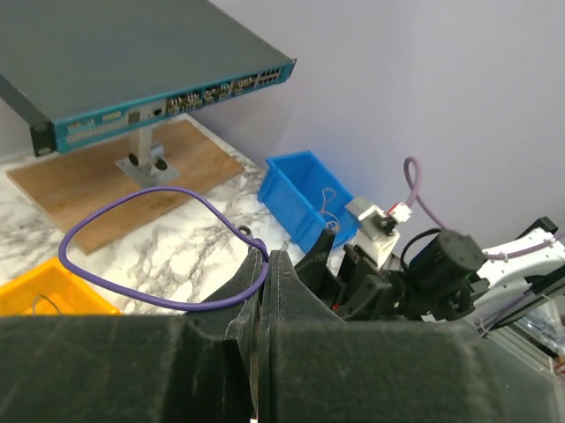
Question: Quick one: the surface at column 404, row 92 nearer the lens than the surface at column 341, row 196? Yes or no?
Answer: yes

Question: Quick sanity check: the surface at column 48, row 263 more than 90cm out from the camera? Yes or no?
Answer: no

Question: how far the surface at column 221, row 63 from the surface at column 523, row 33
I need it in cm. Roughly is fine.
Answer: 52cm

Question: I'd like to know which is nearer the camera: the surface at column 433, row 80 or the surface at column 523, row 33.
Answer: the surface at column 523, row 33

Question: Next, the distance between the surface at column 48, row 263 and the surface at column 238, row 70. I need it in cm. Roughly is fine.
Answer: 40cm

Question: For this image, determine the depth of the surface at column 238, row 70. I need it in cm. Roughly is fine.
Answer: 55cm

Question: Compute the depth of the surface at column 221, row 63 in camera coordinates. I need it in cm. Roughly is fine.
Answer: 55cm

